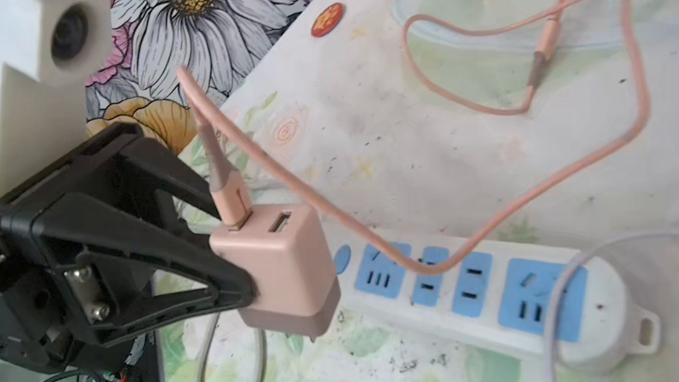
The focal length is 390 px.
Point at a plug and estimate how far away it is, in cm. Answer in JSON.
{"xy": [279, 247], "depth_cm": 14.0}
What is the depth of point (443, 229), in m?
0.270
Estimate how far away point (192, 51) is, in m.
0.600
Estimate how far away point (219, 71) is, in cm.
62.9
